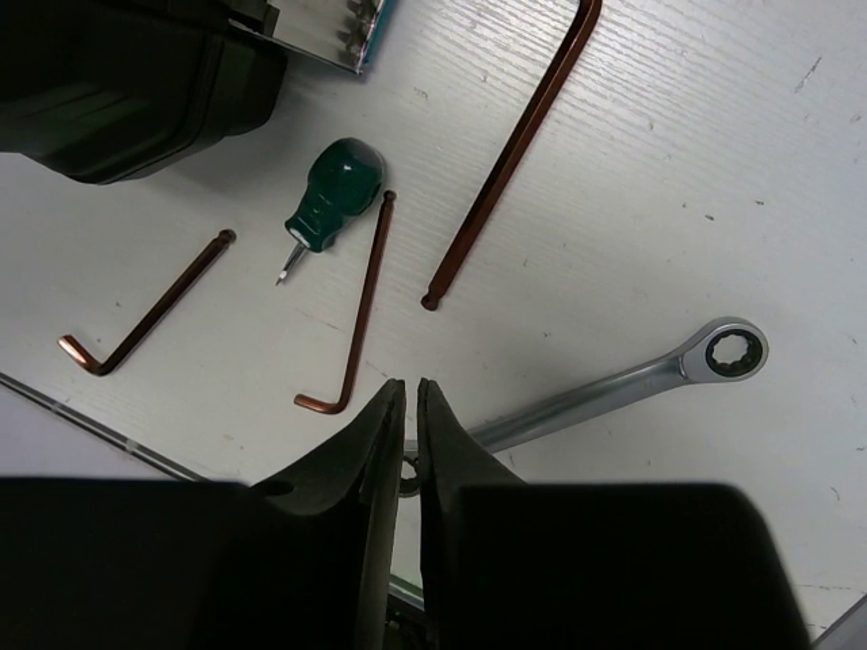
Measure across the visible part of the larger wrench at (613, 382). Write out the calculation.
Real span ≈ 13.0 cm
Endpoints: (521, 410), (765, 338)
Span in the image = sqrt((765 - 521)^2 + (410 - 338)^2) = 254 px
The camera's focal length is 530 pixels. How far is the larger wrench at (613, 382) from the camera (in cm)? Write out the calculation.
Distance = focal length * real span / span in the image = 530 * 13.0 / 254 = 27.1 cm
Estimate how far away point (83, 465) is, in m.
0.400
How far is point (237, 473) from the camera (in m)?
0.373
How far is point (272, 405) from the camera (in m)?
0.346
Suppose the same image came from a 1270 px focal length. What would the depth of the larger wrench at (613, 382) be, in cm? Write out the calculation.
Distance = focal length * real span / span in the image = 1270 * 13.0 / 254 = 65.0 cm
